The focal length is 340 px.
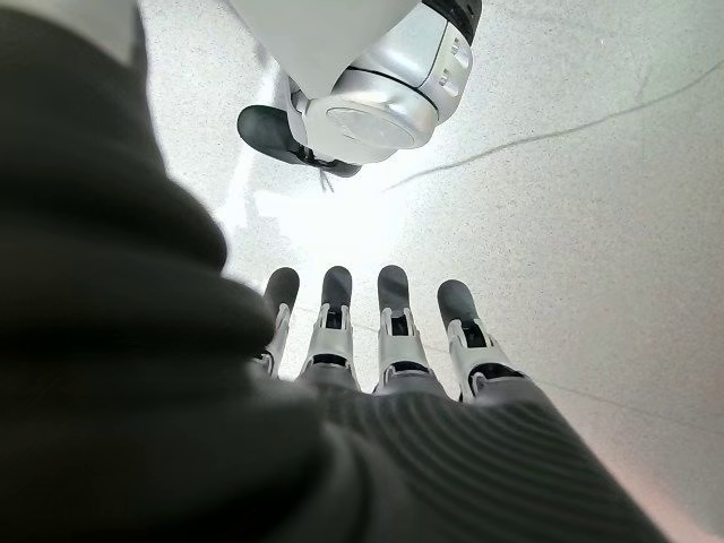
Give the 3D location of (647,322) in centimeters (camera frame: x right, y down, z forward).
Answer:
(47.2, 7.3, 49.6)

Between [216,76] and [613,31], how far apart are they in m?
0.513

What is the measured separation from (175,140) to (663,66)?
2.109 feet

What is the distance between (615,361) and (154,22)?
0.788 metres

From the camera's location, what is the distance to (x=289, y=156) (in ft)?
1.368

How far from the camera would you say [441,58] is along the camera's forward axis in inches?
7.12

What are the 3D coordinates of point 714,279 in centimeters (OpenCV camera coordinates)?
(55.6, 0.8, 47.2)

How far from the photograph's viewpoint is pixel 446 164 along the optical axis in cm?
45.9

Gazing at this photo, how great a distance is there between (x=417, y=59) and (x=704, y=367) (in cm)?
67.1

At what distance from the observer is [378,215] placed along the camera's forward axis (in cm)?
47.0

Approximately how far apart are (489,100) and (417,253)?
223 millimetres

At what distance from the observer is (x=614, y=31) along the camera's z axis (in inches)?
16.64

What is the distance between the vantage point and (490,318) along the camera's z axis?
51.0 centimetres

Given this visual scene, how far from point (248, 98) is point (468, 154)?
0.299 m

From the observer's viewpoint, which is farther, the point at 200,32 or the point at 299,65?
the point at 200,32

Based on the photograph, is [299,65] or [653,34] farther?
[653,34]

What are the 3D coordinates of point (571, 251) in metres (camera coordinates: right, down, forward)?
(0.346, -0.033, 0.484)

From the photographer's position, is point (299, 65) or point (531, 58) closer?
point (299, 65)

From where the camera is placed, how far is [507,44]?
43.2 cm

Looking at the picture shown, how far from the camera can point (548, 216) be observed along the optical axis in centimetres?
47.5

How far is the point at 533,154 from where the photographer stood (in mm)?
458
